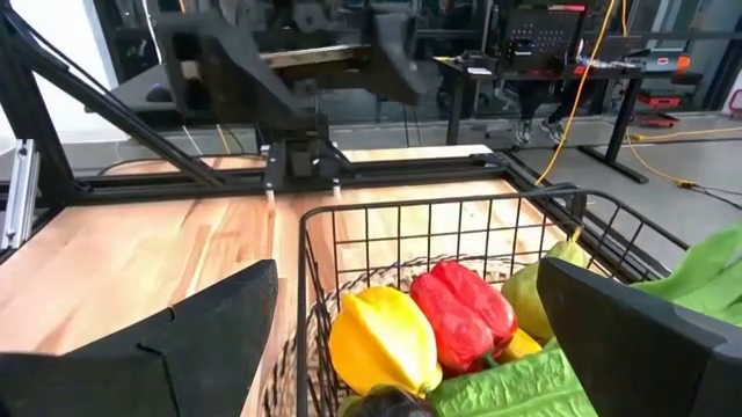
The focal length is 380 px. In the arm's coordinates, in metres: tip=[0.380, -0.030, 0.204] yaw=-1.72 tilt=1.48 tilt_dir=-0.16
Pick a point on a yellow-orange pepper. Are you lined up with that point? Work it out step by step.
Yellow-orange pepper: pixel (382, 337)
Spot straight below the gripper: below the image
Gap right in the image ≈ -0.005 m
Gap up in the image ≈ 0.096 m
Image right, in the arm's axes = (cos(yaw), sin(yaw)) = (cos(-1.72), sin(-1.72)) = (-0.149, -0.989)
Image up, in the arm's axes = (-sin(yaw), cos(yaw)) = (0.989, -0.149)
Move = gap right × image right + gap up × image up = -0.005 × (-0.149, -0.989) + 0.096 × (0.989, -0.149) = (0.096, -0.009) m
Target = tip + move = (0.380, -0.030) + (0.096, -0.009) = (0.476, -0.039) m
Distance to move = √(0.096² + (-0.009)²) = 0.096 m
Lined up (within 0.02 m)? 0.096 ≥ 0.02, so no
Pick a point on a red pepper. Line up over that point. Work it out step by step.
Red pepper: pixel (464, 306)
Spot straight below the gripper: below the image
Gap right in the image ≈ 0.053 m
Gap up in the image ≈ 0.123 m
Image right, in the arm's axes = (cos(yaw), sin(yaw)) = (cos(-1.72), sin(-1.72)) = (-0.149, -0.989)
Image up, in the arm's axes = (-sin(yaw), cos(yaw)) = (0.989, -0.149)
Move = gap right × image right + gap up × image up = 0.053 × (-0.149, -0.989) + 0.123 × (0.989, -0.149) = (0.114, -0.071) m
Target = tip + move = (0.380, -0.030) + (0.114, -0.071) = (0.494, -0.101) m
Distance to move = √(0.114² + (-0.071)²) = 0.134 m
Lined up before moving (within 0.02 m)? 0.134 ≥ 0.02, so no
